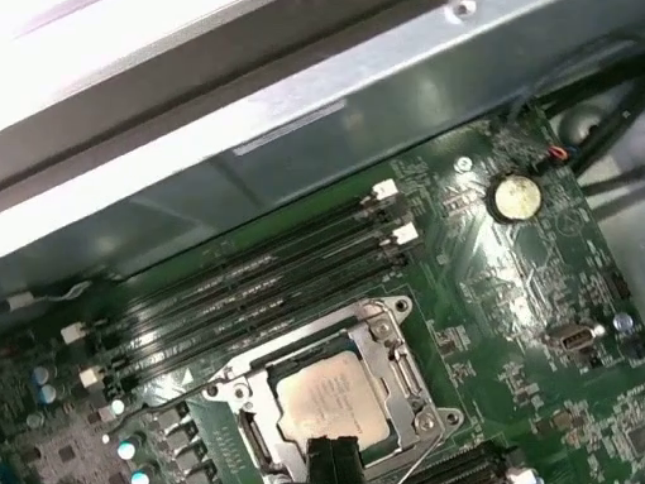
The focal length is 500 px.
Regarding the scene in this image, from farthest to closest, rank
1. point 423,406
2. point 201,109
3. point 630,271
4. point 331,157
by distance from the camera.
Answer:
point 630,271 > point 423,406 > point 331,157 > point 201,109

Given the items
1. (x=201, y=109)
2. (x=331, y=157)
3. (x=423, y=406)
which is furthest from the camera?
(x=423, y=406)

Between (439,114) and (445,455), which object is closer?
(439,114)

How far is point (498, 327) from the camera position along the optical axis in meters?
0.228

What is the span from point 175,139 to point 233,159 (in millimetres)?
50

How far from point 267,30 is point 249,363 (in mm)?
170

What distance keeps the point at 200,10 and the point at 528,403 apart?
0.245 meters

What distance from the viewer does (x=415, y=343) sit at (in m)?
0.227

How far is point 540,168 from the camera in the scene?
0.756 feet

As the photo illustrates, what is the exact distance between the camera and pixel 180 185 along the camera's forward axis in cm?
12.9

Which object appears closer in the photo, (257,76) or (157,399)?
(257,76)

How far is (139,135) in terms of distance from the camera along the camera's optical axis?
3.12 inches

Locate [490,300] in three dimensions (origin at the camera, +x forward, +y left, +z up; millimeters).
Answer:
(229, -76, -26)

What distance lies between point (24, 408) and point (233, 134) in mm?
212

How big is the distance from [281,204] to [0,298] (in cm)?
11.4

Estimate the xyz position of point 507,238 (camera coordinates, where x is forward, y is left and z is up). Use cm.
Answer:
(23.1, -8.4, 0.2)

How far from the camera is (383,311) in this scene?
0.224 m

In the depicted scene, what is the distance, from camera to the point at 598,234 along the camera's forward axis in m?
0.231

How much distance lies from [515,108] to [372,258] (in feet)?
0.297

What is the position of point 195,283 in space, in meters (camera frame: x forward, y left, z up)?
(0.226, 0.058, -0.019)

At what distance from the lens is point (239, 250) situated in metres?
0.227

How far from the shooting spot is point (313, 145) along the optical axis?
15.4cm

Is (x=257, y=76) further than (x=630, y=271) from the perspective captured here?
No
